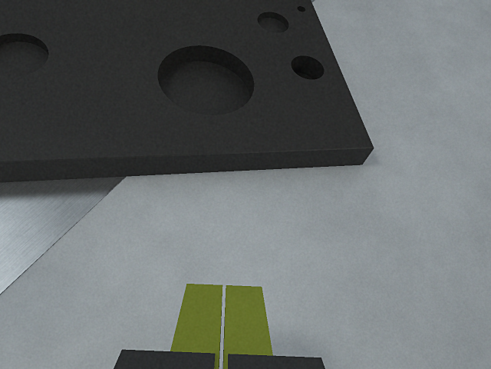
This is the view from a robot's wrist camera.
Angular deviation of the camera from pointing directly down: 35°
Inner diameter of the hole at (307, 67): 0.02 m
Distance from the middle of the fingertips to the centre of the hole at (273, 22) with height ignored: 0.20 m
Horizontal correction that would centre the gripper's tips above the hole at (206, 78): 0.14 m
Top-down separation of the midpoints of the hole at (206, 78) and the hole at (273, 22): 0.07 m
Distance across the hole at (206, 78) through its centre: 0.05 m
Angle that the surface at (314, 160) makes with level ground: 90°
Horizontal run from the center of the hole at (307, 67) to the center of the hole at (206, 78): 0.06 m
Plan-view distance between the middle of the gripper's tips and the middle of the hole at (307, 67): 0.17 m
